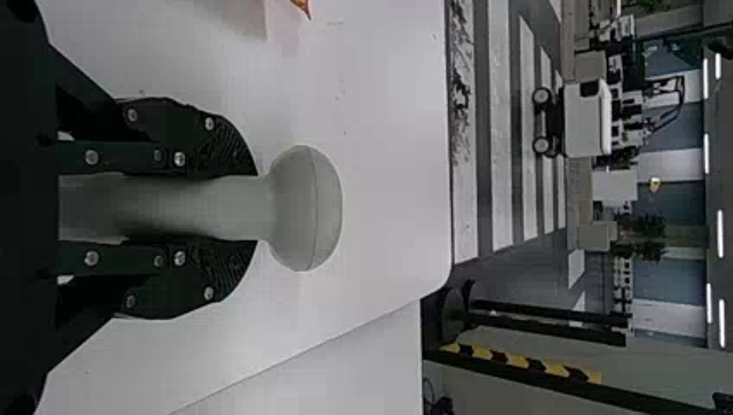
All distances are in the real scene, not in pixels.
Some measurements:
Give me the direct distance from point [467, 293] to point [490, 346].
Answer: 0.40m.
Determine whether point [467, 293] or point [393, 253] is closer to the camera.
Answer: Point [393, 253].
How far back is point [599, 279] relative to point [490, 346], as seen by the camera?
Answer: 7.53m.
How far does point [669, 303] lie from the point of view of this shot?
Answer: 11.96m.
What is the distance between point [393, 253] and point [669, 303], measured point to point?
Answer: 15.32m.
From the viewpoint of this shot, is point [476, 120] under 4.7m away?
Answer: Yes.
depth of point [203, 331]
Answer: 0.22m.
